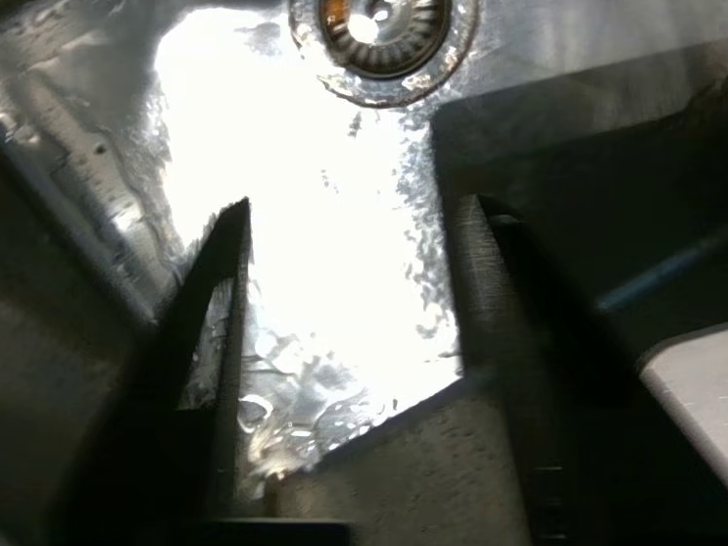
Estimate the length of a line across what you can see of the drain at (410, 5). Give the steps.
True span: about 11.4 cm
Opposite edges: (291, 5), (476, 5)
Apparent span = 476 - 291 = 185 px
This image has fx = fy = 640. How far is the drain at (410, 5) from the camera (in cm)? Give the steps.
Depth = focal length * true span / apparent span = 640 * 11.4 / 185 = 39.4 cm
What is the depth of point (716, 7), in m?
0.404
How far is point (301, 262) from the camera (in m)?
0.424
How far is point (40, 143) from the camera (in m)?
0.378
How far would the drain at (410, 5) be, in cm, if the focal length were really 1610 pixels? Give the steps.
Depth = focal length * true span / apparent span = 1610 * 11.4 / 185 = 99.2 cm
